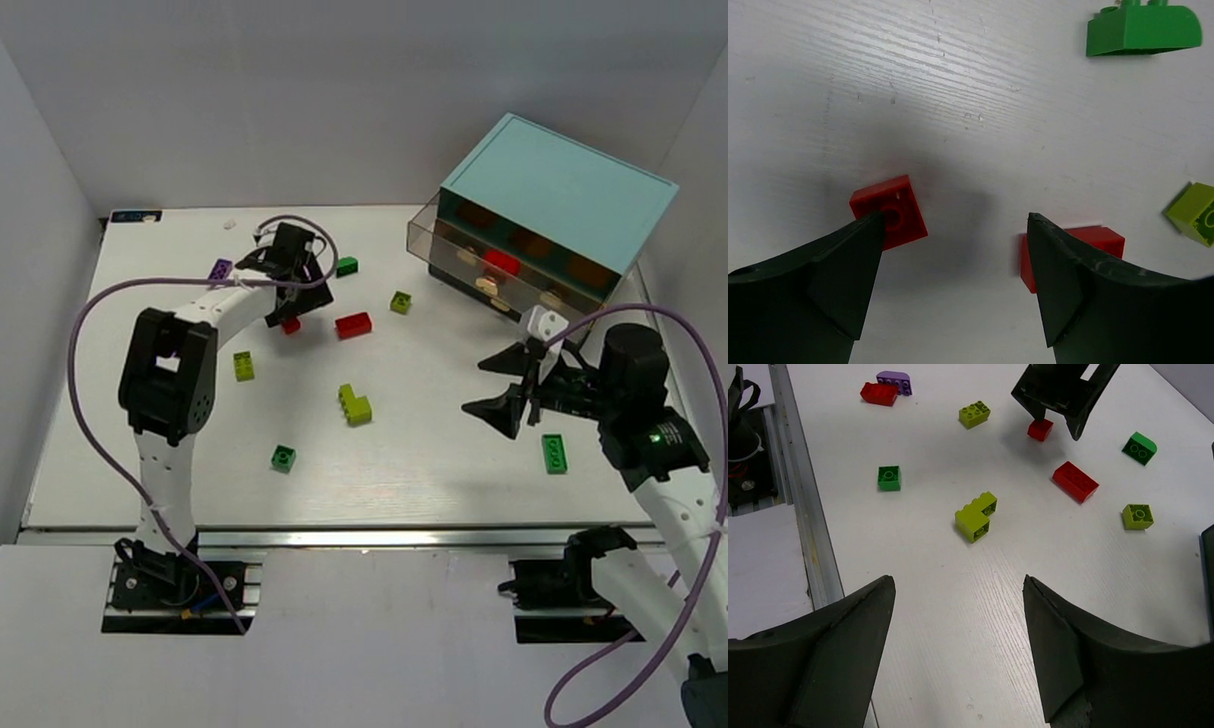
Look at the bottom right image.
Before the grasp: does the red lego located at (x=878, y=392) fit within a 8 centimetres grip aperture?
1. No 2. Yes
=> 2
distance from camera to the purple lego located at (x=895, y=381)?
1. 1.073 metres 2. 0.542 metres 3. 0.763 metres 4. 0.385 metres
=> 2
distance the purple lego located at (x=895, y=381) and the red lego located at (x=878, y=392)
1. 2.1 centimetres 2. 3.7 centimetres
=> 2
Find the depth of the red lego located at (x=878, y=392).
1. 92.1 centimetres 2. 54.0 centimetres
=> 2
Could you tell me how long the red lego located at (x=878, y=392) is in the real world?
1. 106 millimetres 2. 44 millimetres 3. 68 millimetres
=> 3
